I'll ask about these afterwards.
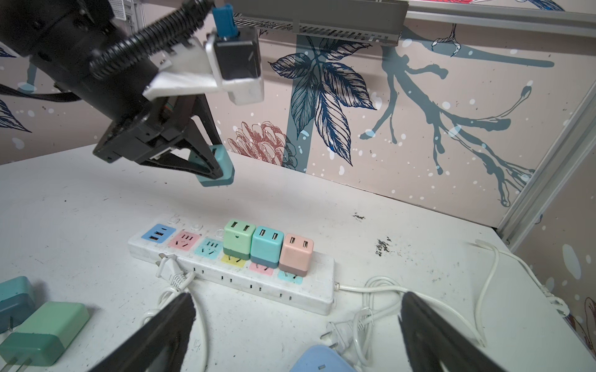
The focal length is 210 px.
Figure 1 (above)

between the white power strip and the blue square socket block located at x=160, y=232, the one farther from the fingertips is the blue square socket block.
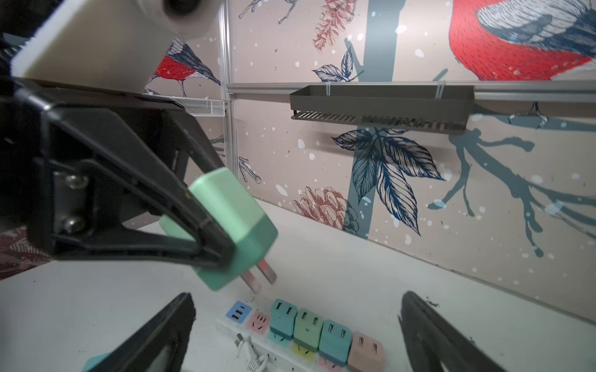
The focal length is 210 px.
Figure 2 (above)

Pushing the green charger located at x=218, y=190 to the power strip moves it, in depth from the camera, farther
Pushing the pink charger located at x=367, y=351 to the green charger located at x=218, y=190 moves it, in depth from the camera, closer
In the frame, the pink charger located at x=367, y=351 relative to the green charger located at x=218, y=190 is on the right.
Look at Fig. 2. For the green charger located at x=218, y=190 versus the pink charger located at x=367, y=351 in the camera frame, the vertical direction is up.
